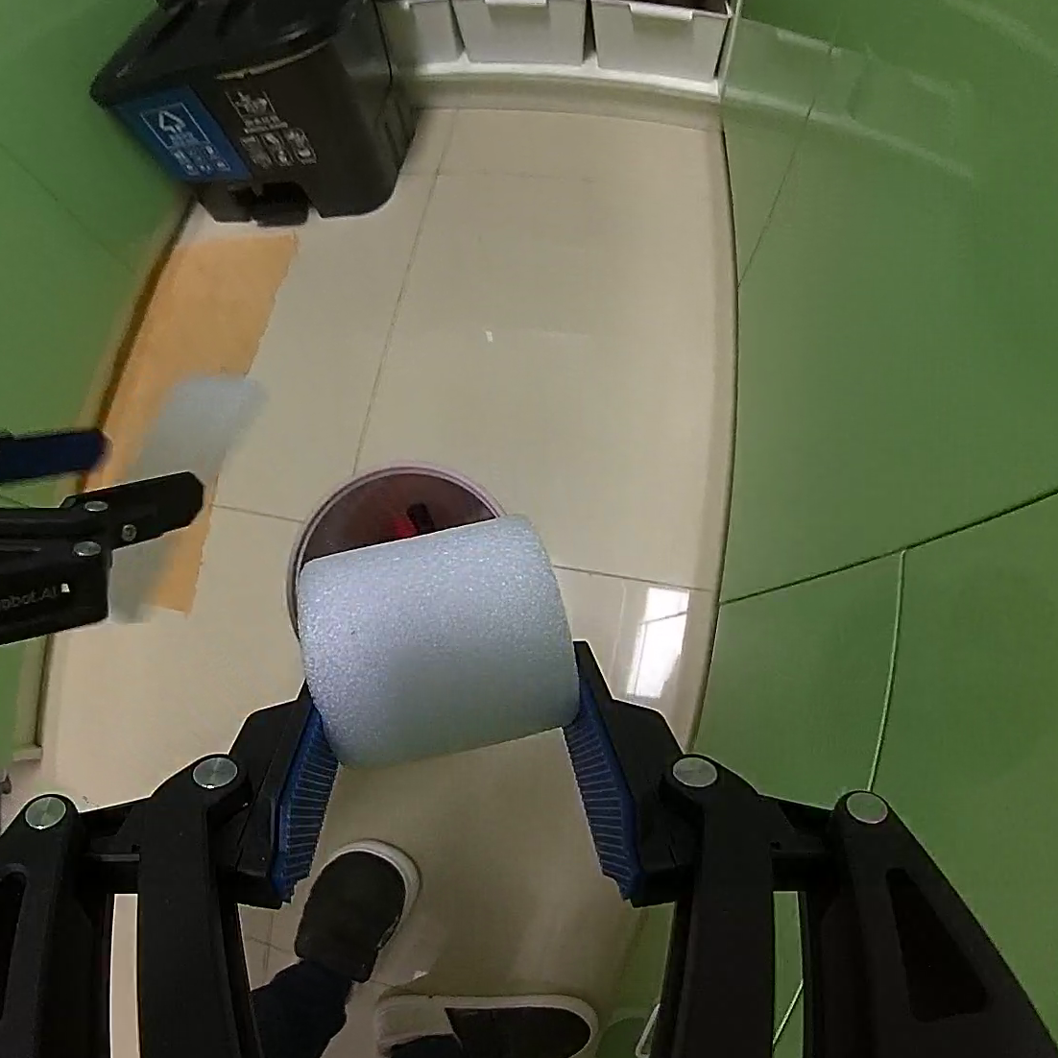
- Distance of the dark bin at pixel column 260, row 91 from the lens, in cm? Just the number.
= 57.5
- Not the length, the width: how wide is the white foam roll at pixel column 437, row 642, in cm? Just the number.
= 4.6
